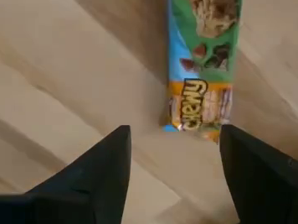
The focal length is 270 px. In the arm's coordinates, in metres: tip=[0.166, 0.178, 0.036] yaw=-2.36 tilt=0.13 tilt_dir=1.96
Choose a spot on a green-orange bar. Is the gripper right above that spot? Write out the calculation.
Green-orange bar: at (203, 37)
Going straight down, the gripper lands at: (173, 86)
Gap right in the image ~ 0.013 m
Gap up in the image ~ 0.030 m
Image right, in the arm's axes = (cos(yaw), sin(yaw)) = (cos(-2.36), sin(-2.36)) = (-0.710, -0.704)
Image up, in the arm's axes = (-sin(yaw), cos(yaw)) = (0.704, -0.710)
Move = gap right * image right + gap up * image up = 0.013 * (-0.710, -0.704) + 0.030 * (0.704, -0.710) = (0.012, -0.030) m
Target = tip + move = (0.166, 0.178) + (0.012, -0.030) = (0.178, 0.148) m
Distance to move = sqrt(0.012**2 + (-0.030)**2) = 0.032 m
Lined up (within 0.02 m)? 0.032 >= 0.02, so no
